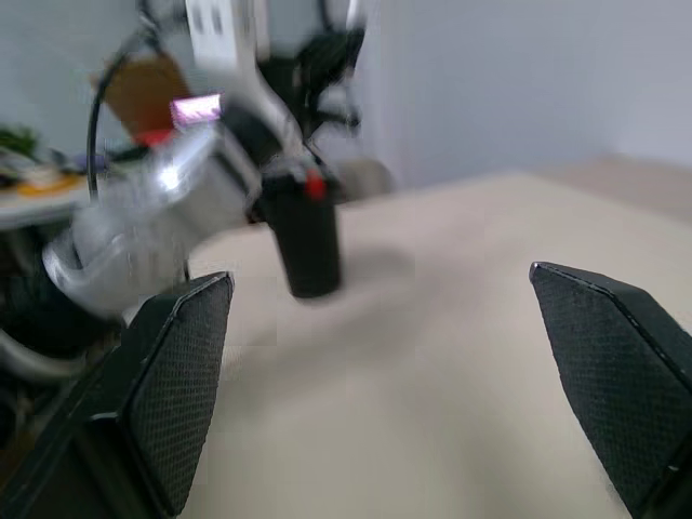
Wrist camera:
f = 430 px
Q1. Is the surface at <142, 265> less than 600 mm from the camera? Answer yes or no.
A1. yes

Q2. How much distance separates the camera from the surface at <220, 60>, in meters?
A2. 0.241

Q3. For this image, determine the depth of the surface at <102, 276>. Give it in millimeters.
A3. 236

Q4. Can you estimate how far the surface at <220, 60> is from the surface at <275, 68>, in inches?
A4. 1.3

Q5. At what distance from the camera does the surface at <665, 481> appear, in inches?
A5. 2.4

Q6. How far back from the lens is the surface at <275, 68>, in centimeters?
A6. 25.9

